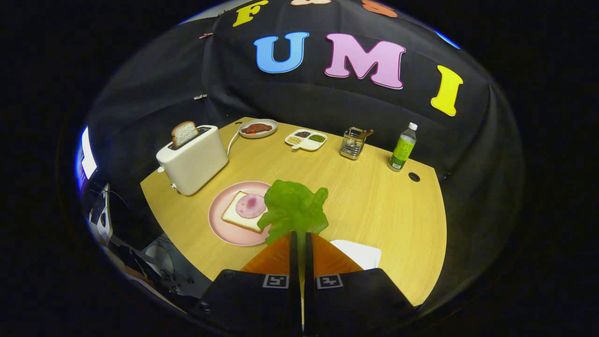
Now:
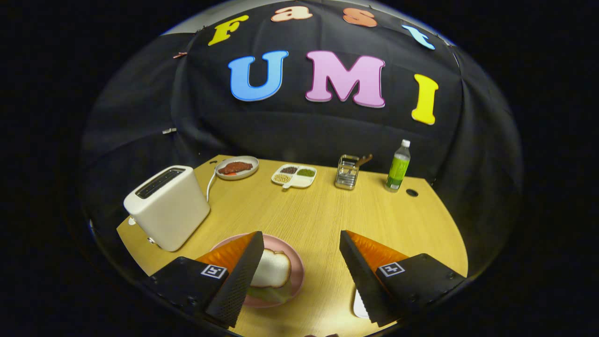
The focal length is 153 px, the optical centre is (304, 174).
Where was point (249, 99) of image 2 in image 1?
[273, 72]
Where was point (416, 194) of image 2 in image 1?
[418, 179]
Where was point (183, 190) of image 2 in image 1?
[207, 145]
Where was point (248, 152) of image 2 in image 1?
[271, 116]
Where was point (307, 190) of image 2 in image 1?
[313, 153]
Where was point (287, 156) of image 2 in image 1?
[304, 122]
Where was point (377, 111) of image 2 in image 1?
[395, 92]
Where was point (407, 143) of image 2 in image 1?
[414, 126]
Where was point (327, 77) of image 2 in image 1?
[346, 57]
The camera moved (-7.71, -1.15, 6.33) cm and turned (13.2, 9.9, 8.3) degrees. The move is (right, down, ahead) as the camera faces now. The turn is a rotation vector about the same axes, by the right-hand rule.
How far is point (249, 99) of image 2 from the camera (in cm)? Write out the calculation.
Match in image 1: (273, 72)
Lens distortion: too large to triangulate
Depth: about 62.3 cm
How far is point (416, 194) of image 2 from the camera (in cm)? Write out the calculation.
Match in image 1: (418, 179)
Lens distortion: too large to triangulate
Depth: about 47.2 cm
